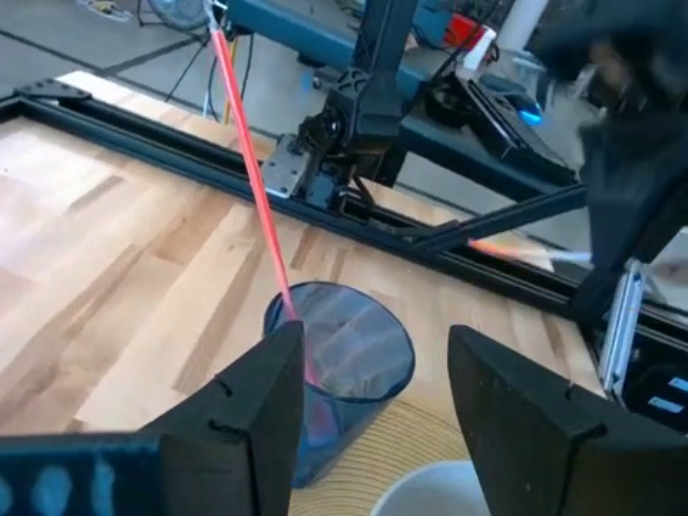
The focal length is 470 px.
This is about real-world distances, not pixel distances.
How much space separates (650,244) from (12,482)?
0.281 meters

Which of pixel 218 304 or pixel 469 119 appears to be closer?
pixel 218 304

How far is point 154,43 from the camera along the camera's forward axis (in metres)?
3.279

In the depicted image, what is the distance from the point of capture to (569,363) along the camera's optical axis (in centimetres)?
51.4

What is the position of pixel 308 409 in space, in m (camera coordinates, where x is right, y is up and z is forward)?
(-0.018, -0.077, 0.235)

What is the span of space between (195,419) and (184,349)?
0.318 metres

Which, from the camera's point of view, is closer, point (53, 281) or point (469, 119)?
point (53, 281)

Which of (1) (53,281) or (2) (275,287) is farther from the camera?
(2) (275,287)

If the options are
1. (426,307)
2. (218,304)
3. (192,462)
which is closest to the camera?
(192,462)

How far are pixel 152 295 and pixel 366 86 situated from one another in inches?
11.19

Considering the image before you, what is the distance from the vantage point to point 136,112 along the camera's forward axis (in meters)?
0.626

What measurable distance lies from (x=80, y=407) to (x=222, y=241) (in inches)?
8.74

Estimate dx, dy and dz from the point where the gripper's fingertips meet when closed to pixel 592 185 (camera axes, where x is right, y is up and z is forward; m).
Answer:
(0.125, 0.059, 0.142)

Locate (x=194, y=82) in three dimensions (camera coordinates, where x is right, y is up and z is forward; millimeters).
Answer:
(-962, 1124, 2963)

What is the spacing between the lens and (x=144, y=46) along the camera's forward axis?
10.396 feet

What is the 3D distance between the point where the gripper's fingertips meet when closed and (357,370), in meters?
0.197

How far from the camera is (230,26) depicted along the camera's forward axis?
90.3 cm

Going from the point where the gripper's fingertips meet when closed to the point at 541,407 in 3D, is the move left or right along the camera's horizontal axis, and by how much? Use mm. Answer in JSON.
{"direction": "right", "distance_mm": 19}

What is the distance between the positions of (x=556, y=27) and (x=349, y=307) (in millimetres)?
187

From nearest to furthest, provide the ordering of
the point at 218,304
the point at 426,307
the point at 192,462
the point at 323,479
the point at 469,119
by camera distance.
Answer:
the point at 192,462, the point at 323,479, the point at 218,304, the point at 426,307, the point at 469,119

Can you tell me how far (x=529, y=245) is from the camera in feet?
2.282

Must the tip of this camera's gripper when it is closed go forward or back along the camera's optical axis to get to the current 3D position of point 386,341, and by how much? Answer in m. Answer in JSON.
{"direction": "forward", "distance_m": 0.177}

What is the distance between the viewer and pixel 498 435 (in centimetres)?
8.0

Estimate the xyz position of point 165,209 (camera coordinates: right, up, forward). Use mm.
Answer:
(-189, 51, 489)

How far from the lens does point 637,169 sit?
23.6 centimetres

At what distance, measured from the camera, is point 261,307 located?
1.387 feet

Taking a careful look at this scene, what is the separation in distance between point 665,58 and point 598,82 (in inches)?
1.15
